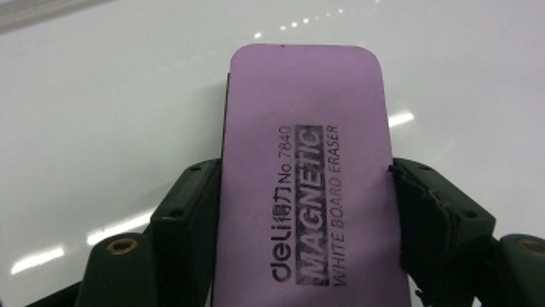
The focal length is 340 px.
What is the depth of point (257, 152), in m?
0.091
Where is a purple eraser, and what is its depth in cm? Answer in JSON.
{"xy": [311, 296], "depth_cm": 7.7}
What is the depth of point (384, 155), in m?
0.091
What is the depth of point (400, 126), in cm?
13.6
